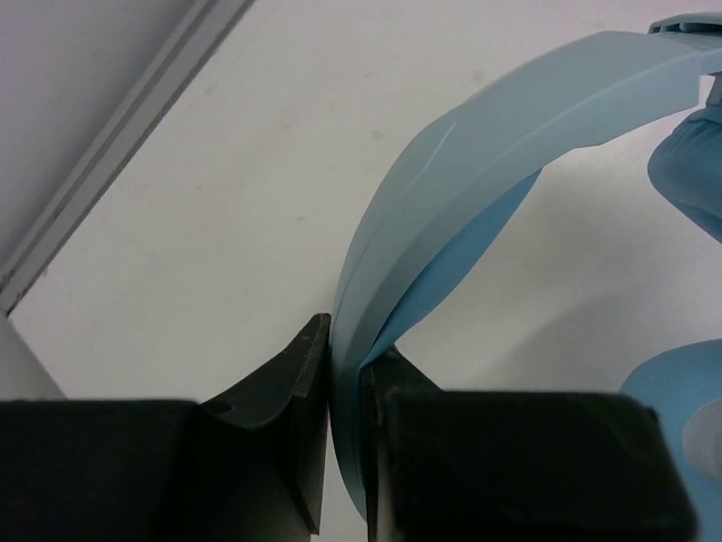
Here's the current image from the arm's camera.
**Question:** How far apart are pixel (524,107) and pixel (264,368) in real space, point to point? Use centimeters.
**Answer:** 7.6 centimeters.

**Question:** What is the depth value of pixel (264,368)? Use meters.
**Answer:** 0.097 meters.

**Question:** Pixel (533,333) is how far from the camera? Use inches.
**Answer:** 13.9 inches.

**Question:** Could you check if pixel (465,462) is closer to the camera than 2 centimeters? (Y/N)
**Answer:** N.

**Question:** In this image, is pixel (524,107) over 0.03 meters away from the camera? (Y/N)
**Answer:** Y.

